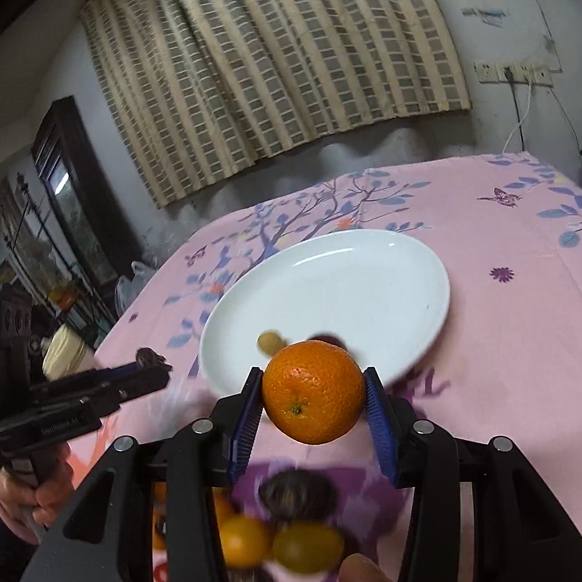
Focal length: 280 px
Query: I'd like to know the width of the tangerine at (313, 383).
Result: 4.1 centimeters
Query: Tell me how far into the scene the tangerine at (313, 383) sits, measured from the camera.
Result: 9.6 centimeters
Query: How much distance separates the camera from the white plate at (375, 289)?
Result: 28.2 centimeters
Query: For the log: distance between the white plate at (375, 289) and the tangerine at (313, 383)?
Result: 20.1 centimeters
